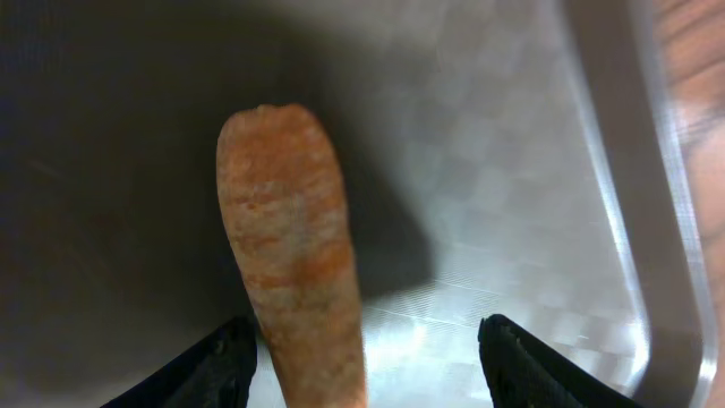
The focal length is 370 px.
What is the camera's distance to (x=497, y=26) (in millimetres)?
100

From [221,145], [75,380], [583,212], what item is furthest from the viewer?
[583,212]

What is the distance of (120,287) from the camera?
9.0cm

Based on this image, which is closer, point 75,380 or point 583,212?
point 75,380

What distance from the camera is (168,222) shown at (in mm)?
90

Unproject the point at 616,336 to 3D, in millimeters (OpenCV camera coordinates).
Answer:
(94, 49, 135)

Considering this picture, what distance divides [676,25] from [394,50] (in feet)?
0.316

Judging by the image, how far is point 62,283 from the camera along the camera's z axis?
0.285 feet

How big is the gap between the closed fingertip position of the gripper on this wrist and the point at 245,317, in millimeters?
31

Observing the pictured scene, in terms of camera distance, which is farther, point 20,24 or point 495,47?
point 495,47

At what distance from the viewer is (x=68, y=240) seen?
8.5 centimetres

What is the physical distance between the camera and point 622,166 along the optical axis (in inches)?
4.63

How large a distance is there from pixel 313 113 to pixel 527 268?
83 millimetres

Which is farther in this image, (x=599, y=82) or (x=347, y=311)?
(x=599, y=82)

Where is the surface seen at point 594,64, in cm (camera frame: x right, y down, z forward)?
(6.8, -4.2, 10.8)

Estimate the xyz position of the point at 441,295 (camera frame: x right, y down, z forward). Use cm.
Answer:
(2.3, 2.8, 11.3)

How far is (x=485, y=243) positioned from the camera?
113mm

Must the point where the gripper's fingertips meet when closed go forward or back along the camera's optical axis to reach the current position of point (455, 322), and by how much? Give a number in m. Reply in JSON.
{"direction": "forward", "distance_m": 0.021}

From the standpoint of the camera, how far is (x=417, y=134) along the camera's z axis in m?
0.101

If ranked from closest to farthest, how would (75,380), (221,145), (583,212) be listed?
1. (221,145)
2. (75,380)
3. (583,212)

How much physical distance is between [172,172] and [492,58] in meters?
0.089

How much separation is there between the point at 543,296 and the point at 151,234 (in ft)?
0.392

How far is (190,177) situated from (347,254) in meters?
0.043

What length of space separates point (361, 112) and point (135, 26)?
5.4cm

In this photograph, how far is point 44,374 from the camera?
9.0cm

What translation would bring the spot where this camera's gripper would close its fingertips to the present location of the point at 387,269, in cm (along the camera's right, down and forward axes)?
(0.8, -1.5, 1.2)

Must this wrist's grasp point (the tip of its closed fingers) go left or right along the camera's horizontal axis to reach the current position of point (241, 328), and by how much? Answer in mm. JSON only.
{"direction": "left", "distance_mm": 30}
